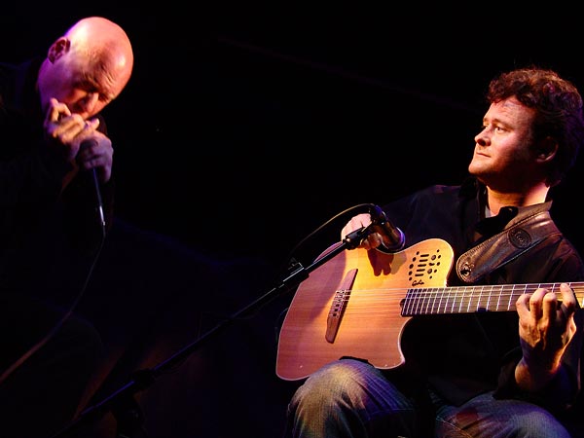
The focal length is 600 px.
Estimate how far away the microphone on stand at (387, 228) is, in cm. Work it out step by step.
Endpoints: (375, 204), (393, 252)
Real size ~ 21.1 cm
Apparent size = sqrt((393 - 375)**2 + (252 - 204)**2) = 51 px
Distance from the camera = focal length * real size / apparent size = 600 * 21.1 / 51 = 248.2 cm
